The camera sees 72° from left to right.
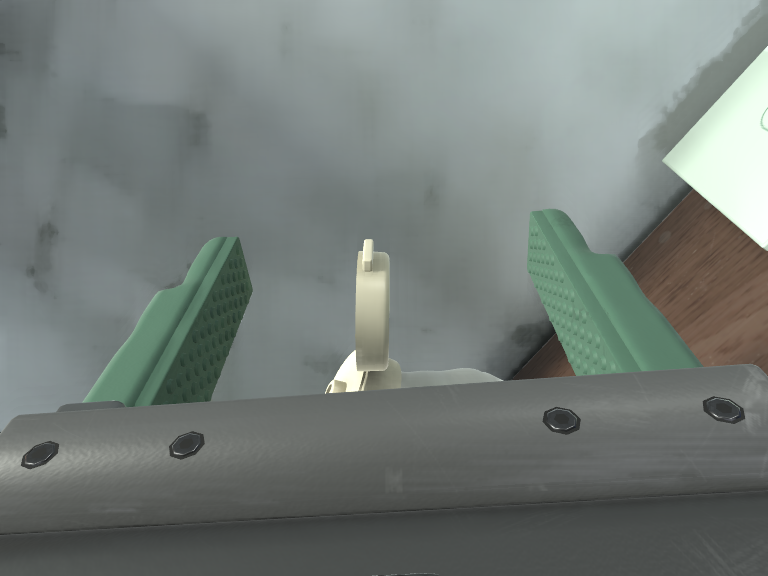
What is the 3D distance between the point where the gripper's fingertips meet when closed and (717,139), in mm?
236

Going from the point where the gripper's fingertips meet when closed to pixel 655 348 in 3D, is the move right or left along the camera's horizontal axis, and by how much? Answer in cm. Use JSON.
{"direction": "right", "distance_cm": 5.0}

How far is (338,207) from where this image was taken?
40.6 cm

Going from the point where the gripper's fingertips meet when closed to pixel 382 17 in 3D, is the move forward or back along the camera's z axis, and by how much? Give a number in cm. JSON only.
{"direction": "forward", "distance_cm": 17.3}

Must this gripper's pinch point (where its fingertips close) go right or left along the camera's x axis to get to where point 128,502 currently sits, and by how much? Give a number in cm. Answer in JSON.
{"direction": "left", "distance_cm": 3.2}

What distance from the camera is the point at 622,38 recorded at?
0.343 m

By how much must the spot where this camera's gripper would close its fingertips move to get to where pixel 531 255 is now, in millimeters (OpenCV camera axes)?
(43, 1, -6)

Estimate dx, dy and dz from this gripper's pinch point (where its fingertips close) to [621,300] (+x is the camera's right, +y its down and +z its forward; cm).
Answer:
(5.0, 1.4, -5.1)

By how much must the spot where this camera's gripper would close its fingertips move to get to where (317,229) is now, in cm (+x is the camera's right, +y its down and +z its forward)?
(-5.2, -3.5, 25.2)

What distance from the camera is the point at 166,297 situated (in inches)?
5.17

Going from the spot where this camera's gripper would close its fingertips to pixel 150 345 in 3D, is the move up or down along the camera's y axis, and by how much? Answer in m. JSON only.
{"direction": "down", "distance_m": 0.023}

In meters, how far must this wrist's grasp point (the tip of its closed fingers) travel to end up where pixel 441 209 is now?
0.251

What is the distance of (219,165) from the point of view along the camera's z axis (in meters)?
0.389

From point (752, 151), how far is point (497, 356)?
265 mm

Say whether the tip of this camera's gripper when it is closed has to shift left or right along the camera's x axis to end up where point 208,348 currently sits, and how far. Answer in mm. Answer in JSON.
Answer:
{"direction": "left", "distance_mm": 43}

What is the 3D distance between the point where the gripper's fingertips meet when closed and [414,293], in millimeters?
285

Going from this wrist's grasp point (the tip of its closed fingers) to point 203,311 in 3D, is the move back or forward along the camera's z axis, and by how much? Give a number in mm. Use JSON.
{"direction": "back", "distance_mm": 35}

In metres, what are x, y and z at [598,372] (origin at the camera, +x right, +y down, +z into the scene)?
(0.043, 0.017, 0.107)

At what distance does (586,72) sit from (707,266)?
0.149 meters

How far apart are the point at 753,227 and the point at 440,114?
7.96 inches
